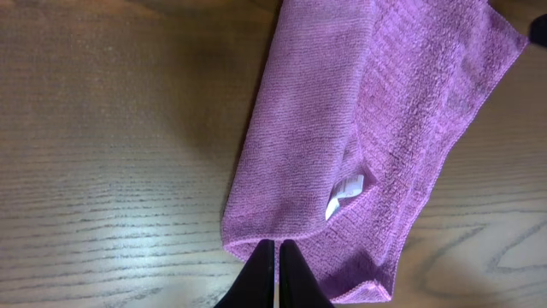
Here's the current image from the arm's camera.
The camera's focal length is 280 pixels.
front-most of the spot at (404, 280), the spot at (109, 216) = The spot at (109, 216).
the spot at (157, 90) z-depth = 0.18m.
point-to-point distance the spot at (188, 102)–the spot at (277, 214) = 0.09m.
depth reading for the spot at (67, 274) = 0.18m.
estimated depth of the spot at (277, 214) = 0.18m.
